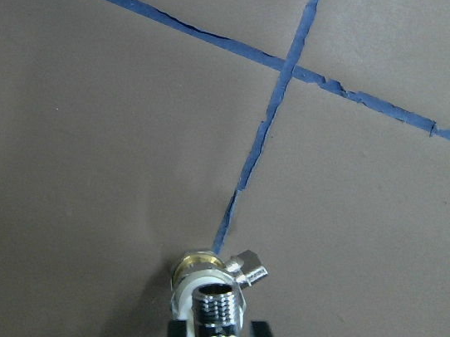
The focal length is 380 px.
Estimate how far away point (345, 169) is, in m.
0.30
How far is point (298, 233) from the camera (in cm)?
29.7
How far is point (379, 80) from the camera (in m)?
0.31
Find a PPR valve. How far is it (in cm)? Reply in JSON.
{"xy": [207, 285], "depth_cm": 20.5}
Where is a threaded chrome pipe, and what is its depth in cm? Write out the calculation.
Position in the image: (216, 307)
Edges: (193, 310), (240, 310)
Span in the image = 240 − 193 = 47 px
Physical span ≈ 2.3 cm
Distance = focal length × physical span ÷ span in the image = 380 × 2.3 ÷ 47 = 18.6 cm
